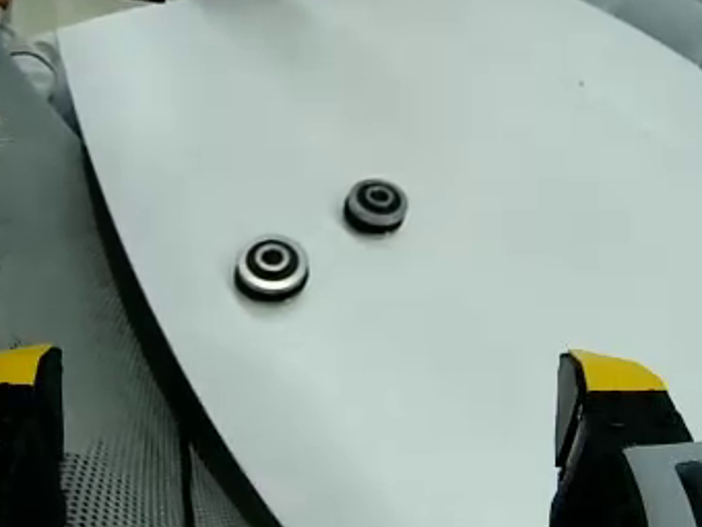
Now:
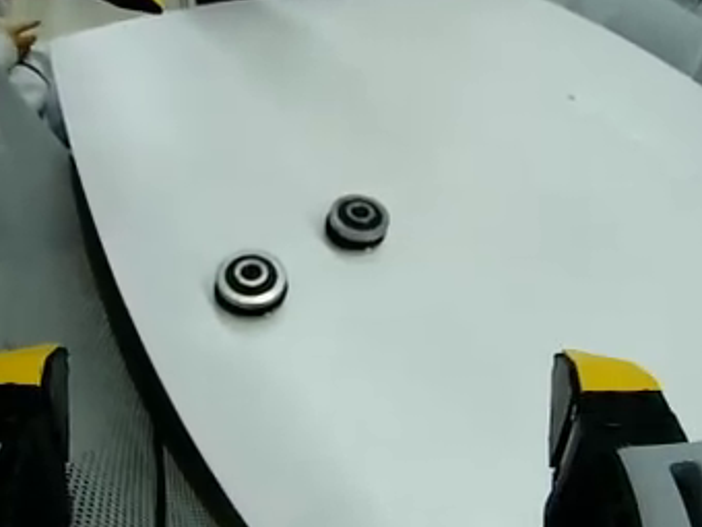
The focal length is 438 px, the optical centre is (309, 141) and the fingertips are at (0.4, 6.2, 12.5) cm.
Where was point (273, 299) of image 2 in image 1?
[294, 285]
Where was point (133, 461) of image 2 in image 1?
[152, 452]
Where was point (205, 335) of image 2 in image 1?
[225, 321]
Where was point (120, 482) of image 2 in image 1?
[138, 474]
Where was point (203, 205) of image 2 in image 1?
[219, 191]
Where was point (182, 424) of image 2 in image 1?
[205, 412]
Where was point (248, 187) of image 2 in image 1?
[264, 173]
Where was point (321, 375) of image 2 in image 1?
[342, 360]
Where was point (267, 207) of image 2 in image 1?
[283, 196]
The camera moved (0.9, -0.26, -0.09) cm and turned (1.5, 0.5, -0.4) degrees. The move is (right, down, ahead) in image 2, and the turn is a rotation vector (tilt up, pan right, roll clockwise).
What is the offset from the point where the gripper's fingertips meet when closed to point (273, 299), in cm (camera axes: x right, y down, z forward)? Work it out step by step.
In image 1: (294, 285)
Lens distortion: small
Corrected for the turn = (294, 285) rotated by (-1.5, -0.5, 0.4) degrees = (289, 298)
Shift in x = 289 − 273 = 16 px
Pixels from centre = 289 − 309 = -20 px
Depth = (focal length × move right − pixels from centre × move ahead) / shift = (438 × 0.9 − (-20) × (-0.09)) / 16 = (394.2 − 1.8) / 16 = 392.4 / 16 = 24.5 cm
Right of the camera ≈ -2.1 cm
Down from the camera ≈ 9.3 cm
From the fingertips = (right, down, depth) − fingertips = (-2.1, 9.3, 24.5) − (0.4, 6.2, 12.5) = (-2.5, 3.1, 12.0) cm
Between the fingers? no
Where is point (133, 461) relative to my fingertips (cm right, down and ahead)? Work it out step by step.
In image 1: (152, 452)
Lens distortion: too large to triangulate
Depth ≈ 15.9 cm
Right of the camera ≈ -8.6 cm
Down from the camera ≈ 15.6 cm
From the fingertips = (right, down, depth) − fingertips = (-8.6, 15.6, 15.9) − (0.4, 6.2, 12.5) = (-9.0, 9.4, 3.4) cm
Between the fingers? no
